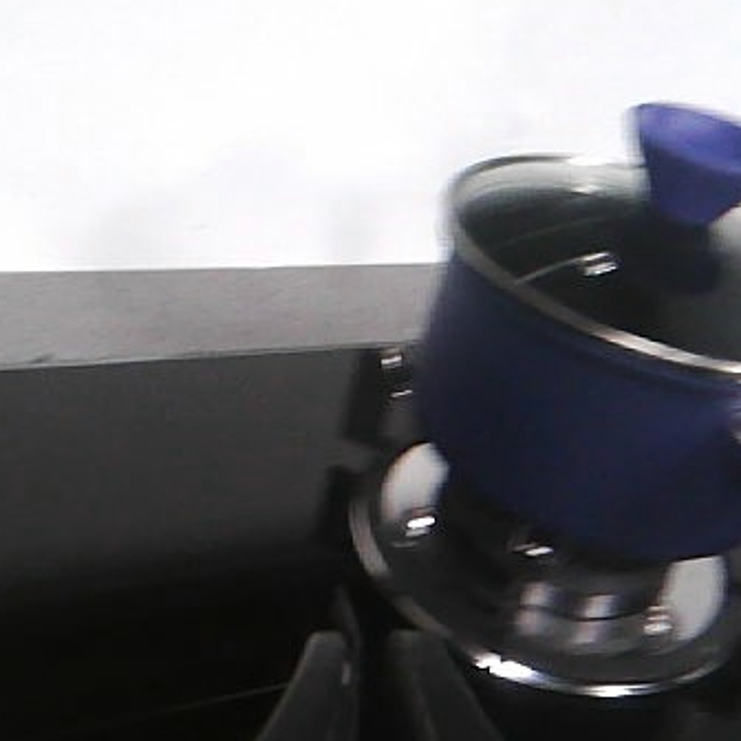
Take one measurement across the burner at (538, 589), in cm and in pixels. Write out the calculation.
Actual size ≈ 15.8 cm
Edge pixels: (352, 516), (719, 661)
Apparent size = sqrt((719 - 352)^2 + (661 - 516)^2) = 395 px
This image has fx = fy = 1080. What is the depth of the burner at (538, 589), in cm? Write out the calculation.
Distance = focal length * actual size / apparent size = 1080 * 15.8 / 395 = 43.2 cm
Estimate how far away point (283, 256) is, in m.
0.658
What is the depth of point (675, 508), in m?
0.365
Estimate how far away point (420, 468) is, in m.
0.493
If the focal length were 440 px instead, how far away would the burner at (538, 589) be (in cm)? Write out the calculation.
Distance = focal length * actual size / apparent size = 440 * 15.8 / 395 = 17.6 cm
